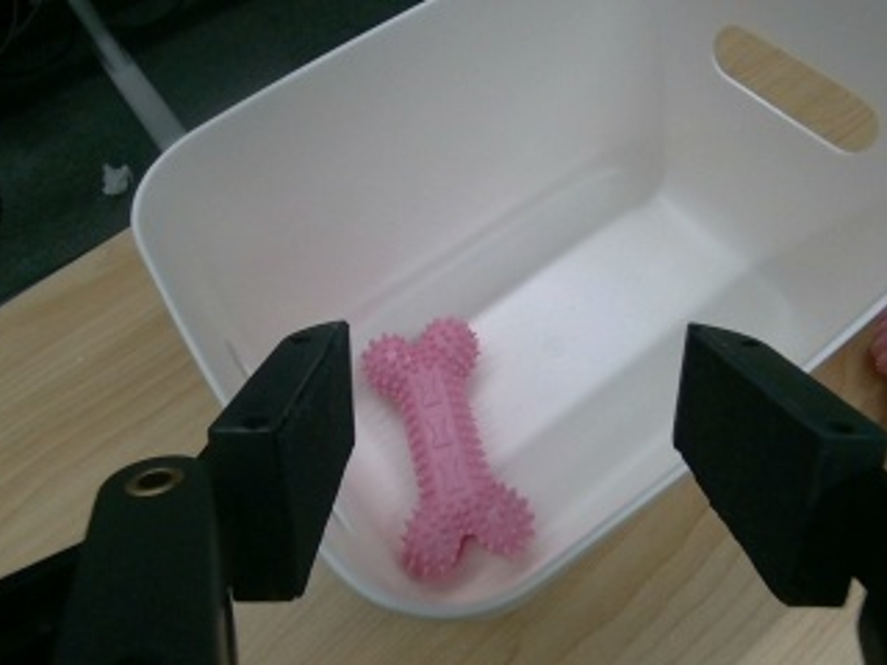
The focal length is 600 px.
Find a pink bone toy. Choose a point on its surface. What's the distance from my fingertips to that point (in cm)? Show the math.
Where the fingertips would meet: pixel (508, 372), depth ≈ 11.4 cm
Pink bone toy: pixel (447, 444), depth ≈ 26.6 cm
Forward = object depth − fingertip depth = 26.6 − 11.4 = 15.2 cm
Right of the fingertips ≈ -1.4 cm
Down from the fingertips ≈ 4.2 cm
Distance = √(forward² + right² + down²) = √(15.2² + (-1.4)² + 4.2²) = 15.8 cm
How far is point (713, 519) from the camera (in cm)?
27.5
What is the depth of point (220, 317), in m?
0.23
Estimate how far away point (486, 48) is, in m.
0.26
